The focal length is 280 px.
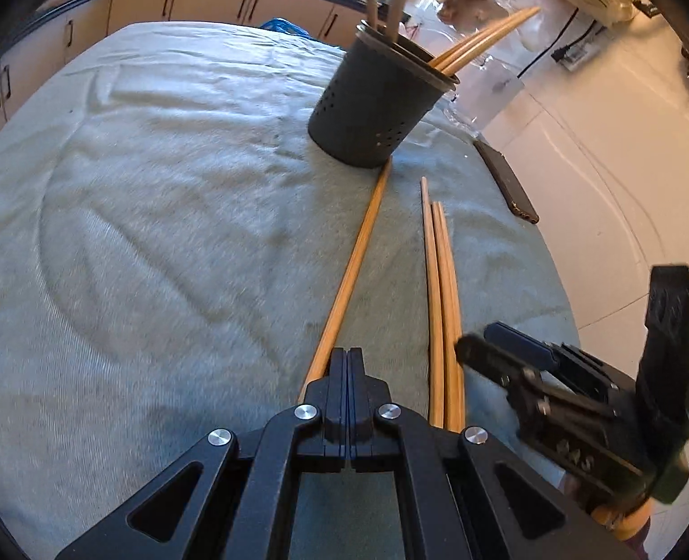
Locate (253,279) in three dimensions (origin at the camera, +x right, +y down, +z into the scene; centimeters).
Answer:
(-4.4, 0.0, 12.8)

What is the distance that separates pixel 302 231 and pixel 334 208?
3.2 cm

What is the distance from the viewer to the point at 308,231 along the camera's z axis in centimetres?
15.6

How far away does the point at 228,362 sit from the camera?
0.11 metres

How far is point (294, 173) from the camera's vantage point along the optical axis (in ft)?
0.56

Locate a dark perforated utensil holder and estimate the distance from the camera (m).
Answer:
(375, 104), 0.155 m

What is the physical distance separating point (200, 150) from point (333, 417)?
170mm

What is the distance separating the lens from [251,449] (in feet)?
0.21

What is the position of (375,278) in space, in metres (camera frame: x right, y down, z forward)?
(0.018, -0.001, 0.161)

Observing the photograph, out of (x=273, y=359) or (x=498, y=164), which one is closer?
(x=273, y=359)

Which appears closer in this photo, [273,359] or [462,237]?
[273,359]

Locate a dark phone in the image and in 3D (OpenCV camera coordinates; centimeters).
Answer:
(506, 183), at (24.3, -14.6, 34.6)

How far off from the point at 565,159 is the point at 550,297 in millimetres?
358

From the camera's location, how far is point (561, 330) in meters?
0.26

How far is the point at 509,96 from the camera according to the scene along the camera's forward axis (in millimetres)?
332

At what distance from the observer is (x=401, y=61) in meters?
0.12

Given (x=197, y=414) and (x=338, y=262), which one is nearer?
(x=197, y=414)

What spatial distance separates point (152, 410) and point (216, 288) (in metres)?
0.06

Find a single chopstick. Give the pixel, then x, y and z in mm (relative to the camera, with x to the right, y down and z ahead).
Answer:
[353,273], at (5, -4, 152)

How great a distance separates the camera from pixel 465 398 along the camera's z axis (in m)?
0.15
